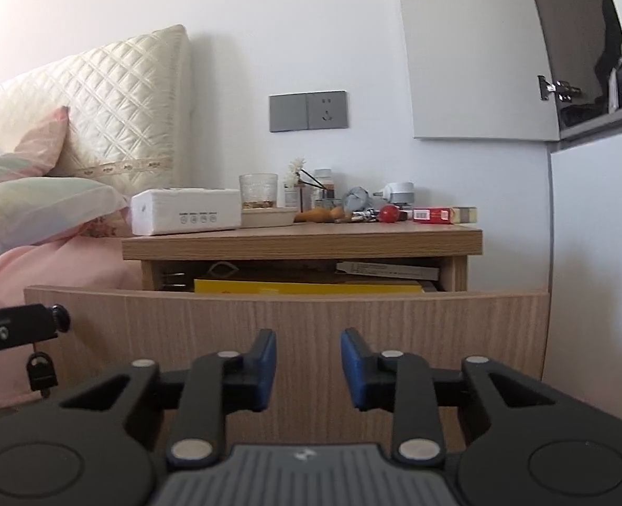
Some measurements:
Out of the spot at column 155, row 210 and the spot at column 445, row 190, closest to the camera is the spot at column 155, row 210.
Weighing the spot at column 429, row 302 against the spot at column 53, row 473 for camera distance, the nearer is the spot at column 53, row 473.
The range from the camera to the spot at column 546, row 44 is 692mm.
Measured in 3D, the distance from the spot at column 399, row 104 to the spot at column 155, row 210 is 577mm.
The spot at column 399, row 104 lies at roughly 790mm from the camera.
Between the spot at column 513, row 111 and the spot at column 445, row 190, the distance is 241mm.
